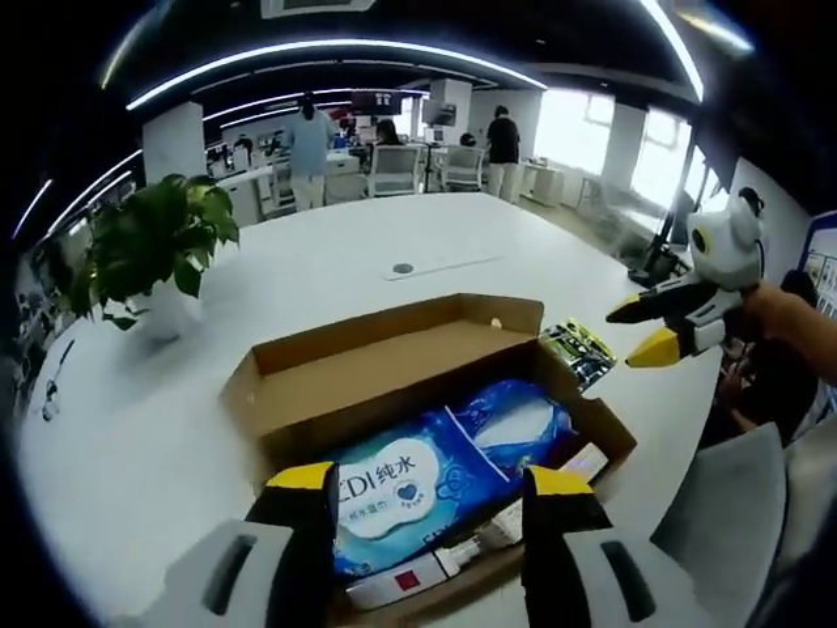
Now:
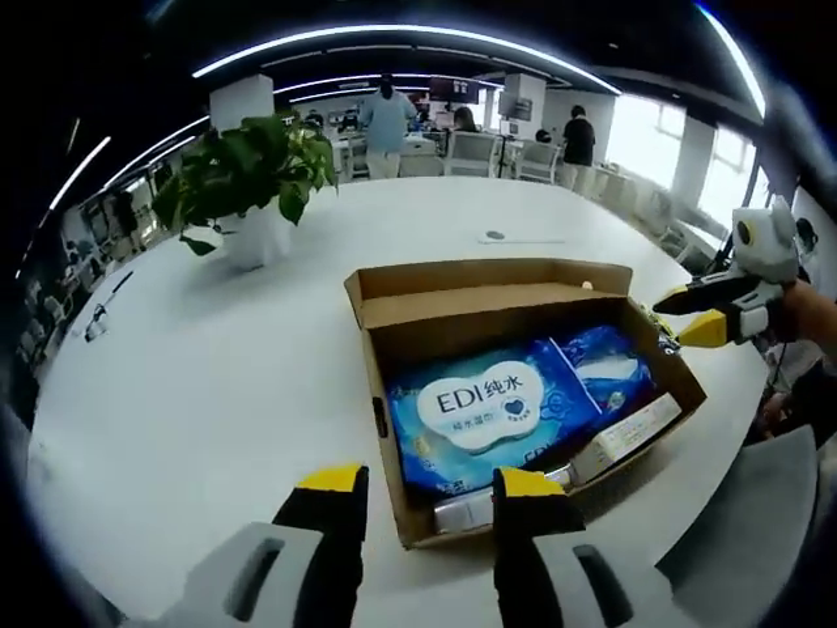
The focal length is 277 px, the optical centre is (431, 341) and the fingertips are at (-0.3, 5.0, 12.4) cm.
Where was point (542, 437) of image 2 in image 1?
[438, 519]
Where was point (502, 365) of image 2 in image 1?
[395, 445]
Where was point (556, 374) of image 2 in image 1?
[453, 447]
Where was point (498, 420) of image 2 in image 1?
[392, 507]
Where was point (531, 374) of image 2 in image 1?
[426, 451]
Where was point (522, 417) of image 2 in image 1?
[416, 501]
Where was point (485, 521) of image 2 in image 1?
[397, 596]
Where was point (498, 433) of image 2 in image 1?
[393, 521]
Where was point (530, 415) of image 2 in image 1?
[424, 499]
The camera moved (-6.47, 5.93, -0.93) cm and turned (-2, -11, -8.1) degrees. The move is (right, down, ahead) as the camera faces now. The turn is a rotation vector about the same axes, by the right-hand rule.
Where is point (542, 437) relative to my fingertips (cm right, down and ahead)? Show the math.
Match in image 1: (438, 519)
Lens distortion: too large to triangulate
Depth by eye: about 19.7 cm
Right of the camera: about 8.8 cm
Down from the camera: about 7.6 cm
Offset = (right, down, depth) - fingertips = (8.8, 7.6, 19.7) - (-0.3, 5.0, 12.4) = (9.1, 2.6, 7.3) cm
Between the fingers? no
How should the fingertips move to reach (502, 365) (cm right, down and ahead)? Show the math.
Match in image 1: (395, 445)
Lens distortion: too large to triangulate
Depth by eye: about 24.6 cm
Right of the camera: about 6.5 cm
Down from the camera: about 2.2 cm
Offset = (right, down, depth) - fingertips = (6.5, 2.2, 24.6) - (-0.3, 5.0, 12.4) = (6.8, -2.8, 12.2) cm
Between the fingers? no
